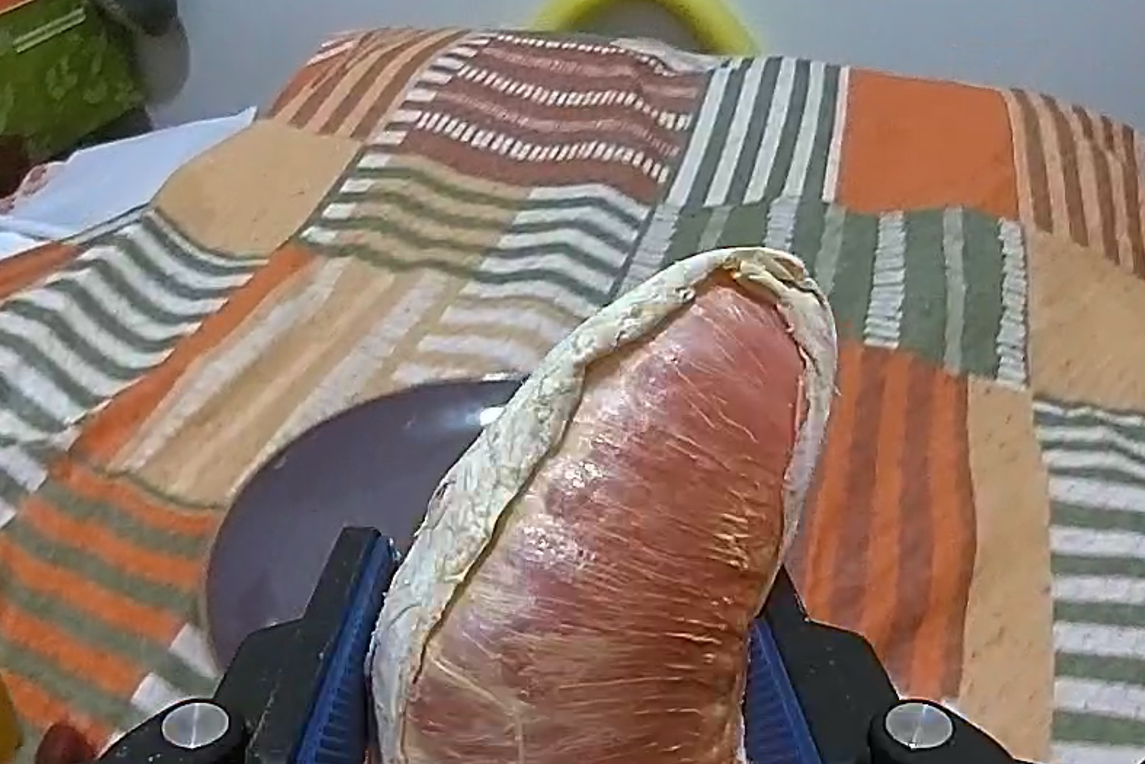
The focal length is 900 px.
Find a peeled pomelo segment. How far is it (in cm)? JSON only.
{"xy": [604, 655], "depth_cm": 8.9}
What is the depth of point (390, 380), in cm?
41.0
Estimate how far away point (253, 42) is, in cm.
155.0
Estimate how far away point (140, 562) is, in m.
0.31
